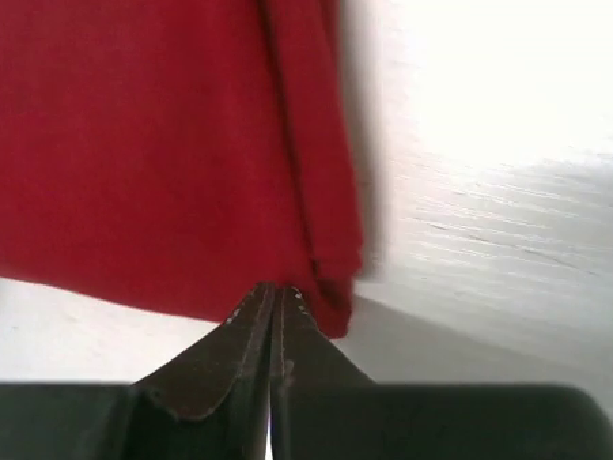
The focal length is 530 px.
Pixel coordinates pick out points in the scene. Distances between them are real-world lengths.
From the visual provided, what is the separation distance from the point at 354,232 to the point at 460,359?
45 mm

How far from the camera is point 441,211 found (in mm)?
139

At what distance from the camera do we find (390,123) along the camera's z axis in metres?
0.142

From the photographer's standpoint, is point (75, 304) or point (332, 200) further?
point (75, 304)

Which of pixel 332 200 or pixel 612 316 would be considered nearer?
pixel 612 316

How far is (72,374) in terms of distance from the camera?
0.257m

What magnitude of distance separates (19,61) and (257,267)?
13.1 centimetres

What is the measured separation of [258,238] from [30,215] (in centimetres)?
12.1

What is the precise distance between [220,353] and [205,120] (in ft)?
0.285

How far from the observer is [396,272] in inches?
5.85

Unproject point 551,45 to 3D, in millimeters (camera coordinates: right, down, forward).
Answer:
(54, -40, 118)

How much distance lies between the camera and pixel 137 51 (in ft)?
0.556

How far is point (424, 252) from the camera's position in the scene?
143 millimetres

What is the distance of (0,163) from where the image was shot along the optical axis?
8.85 inches

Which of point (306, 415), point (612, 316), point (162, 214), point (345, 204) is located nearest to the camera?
point (306, 415)

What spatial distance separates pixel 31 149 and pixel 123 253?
62mm

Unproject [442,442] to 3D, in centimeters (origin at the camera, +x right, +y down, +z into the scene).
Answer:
(0.8, 1.3, 3.3)

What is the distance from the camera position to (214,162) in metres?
0.163

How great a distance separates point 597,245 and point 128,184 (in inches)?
5.70

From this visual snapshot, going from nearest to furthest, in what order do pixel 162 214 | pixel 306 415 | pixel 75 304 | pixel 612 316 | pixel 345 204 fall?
1. pixel 306 415
2. pixel 612 316
3. pixel 345 204
4. pixel 162 214
5. pixel 75 304

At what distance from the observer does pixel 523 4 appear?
0.392 feet

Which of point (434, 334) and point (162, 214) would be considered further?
point (162, 214)

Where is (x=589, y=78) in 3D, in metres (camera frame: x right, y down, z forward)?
(0.061, -0.033, 0.115)
